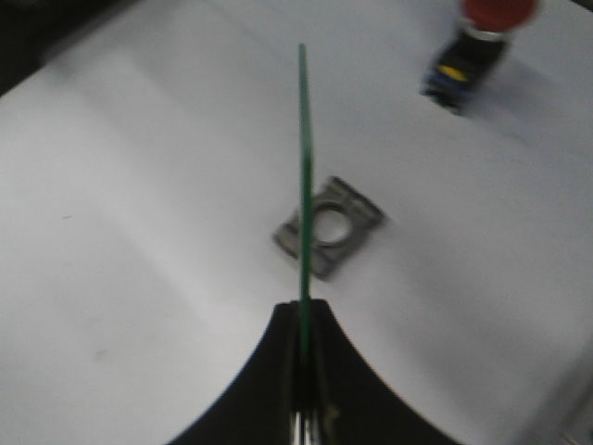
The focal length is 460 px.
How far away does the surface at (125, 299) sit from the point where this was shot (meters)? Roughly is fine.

approx. 0.26 meters

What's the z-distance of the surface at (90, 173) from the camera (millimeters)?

approx. 293 millimeters

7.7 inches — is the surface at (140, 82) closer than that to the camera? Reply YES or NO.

NO

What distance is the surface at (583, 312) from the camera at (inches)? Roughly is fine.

approx. 10 inches

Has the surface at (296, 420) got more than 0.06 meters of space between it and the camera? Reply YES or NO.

YES

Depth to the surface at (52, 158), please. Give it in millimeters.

approx. 299 millimeters

